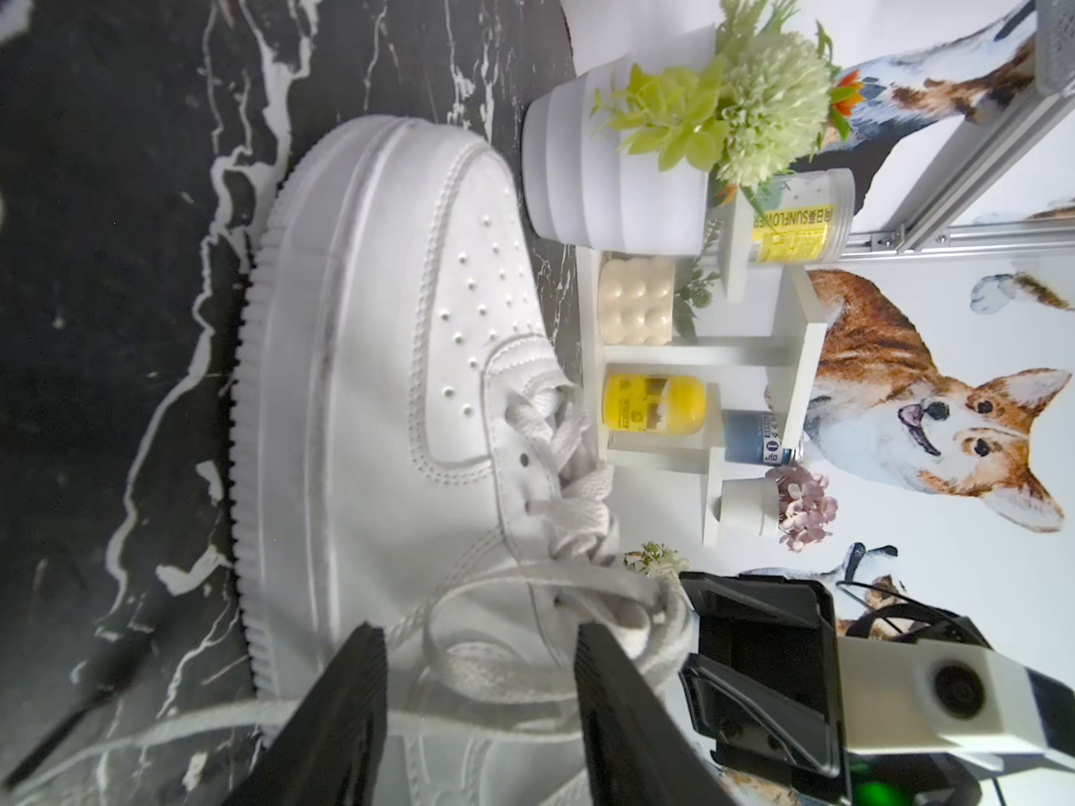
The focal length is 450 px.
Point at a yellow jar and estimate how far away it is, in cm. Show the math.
Location: (654, 411)
Endpoints: (653, 433), (656, 376)
Size in the image = √((656 − 653)² + (433 − 376)²) = 57 px
Physical size ≈ 6.9 cm
Depth = focal length × physical size ÷ size in the image = 450 × 6.9 ÷ 57 = 54.5 cm
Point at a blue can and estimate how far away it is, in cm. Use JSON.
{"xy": [754, 438], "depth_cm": 54.3}
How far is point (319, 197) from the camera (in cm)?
11.8
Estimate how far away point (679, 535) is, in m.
0.743
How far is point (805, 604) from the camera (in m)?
0.263
